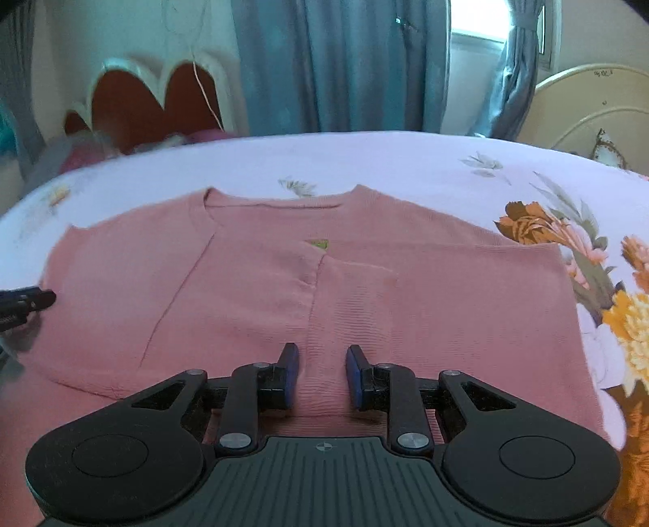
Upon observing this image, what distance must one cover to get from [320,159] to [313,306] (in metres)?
0.249

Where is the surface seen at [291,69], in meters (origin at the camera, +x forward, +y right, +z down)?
(0.933, -0.132, -0.811)

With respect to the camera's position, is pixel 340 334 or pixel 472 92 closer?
pixel 340 334

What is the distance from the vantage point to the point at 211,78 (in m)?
1.030

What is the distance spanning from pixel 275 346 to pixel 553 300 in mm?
190

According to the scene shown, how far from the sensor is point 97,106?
1.137 meters

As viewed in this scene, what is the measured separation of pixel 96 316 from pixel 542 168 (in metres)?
0.513

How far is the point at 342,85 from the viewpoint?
0.978 meters

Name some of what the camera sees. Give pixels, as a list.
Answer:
- small green tag [319, 244]

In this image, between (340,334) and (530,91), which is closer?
(340,334)

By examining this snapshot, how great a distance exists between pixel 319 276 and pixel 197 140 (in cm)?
131.7

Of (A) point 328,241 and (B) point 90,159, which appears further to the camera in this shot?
(B) point 90,159

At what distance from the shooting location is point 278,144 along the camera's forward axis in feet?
1.304

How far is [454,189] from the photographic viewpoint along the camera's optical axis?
0.914 feet

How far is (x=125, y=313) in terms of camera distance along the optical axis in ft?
0.565

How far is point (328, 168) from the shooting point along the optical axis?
0.326 metres

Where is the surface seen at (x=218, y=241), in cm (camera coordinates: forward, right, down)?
(23.9, -9.0, -3.4)

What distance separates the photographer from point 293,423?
11.8cm
